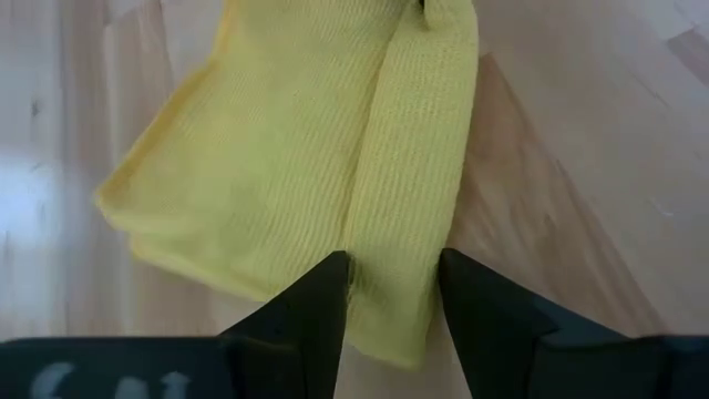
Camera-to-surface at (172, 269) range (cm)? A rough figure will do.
15
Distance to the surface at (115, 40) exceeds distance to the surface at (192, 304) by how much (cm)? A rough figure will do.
7
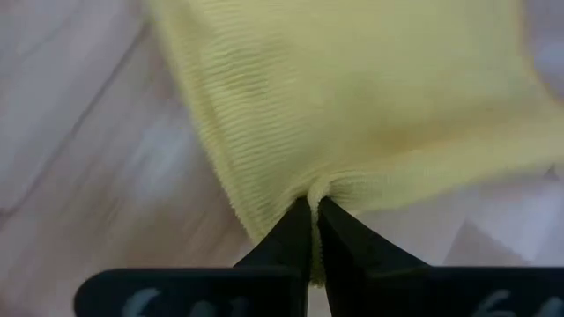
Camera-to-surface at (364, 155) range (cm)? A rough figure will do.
12
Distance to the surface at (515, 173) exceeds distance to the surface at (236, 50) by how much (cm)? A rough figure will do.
3
